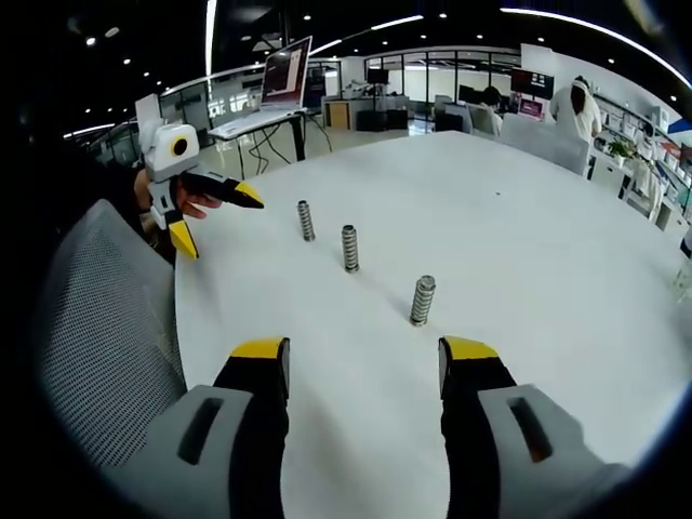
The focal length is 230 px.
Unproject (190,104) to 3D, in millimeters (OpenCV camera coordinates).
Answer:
(-4003, -3553, 3656)

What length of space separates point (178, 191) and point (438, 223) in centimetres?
42.2

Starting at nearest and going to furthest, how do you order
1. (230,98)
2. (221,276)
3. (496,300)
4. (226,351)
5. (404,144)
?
(226,351)
(496,300)
(221,276)
(404,144)
(230,98)

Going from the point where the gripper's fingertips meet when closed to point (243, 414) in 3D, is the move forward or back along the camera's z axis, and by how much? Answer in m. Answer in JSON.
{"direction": "back", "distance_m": 0.076}

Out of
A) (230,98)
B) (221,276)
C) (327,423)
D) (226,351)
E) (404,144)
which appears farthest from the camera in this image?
(230,98)

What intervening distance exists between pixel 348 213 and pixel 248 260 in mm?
200

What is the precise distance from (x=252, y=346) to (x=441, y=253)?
0.29 m

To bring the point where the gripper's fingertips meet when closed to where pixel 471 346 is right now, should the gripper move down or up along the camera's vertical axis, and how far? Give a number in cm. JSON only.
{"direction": "up", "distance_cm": 2.0}

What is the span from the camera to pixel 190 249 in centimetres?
19.2

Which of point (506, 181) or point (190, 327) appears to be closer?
point (190, 327)

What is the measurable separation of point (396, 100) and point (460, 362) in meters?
5.24

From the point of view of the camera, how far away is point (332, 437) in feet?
0.43

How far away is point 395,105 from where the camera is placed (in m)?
4.14

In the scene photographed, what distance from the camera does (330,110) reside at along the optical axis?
4307 millimetres

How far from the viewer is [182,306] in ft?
0.79

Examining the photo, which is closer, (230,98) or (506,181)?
(506,181)

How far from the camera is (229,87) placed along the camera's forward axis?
3.93 m

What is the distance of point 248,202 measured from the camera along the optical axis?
0.892 ft

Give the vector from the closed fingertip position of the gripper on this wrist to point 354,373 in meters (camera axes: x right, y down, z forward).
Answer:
(-0.005, 0.046, 0.054)

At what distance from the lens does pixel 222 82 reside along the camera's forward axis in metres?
3.79

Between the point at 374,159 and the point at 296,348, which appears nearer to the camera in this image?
the point at 296,348

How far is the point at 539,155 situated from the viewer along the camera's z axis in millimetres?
782

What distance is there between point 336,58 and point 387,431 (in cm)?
680.9

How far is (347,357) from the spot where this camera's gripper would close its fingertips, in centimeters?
7.8

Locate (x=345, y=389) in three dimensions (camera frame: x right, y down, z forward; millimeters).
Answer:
(-8, 117, 167)

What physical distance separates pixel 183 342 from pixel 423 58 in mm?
6263

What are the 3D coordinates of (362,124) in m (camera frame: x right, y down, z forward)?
(0.159, -2.507, 4.131)
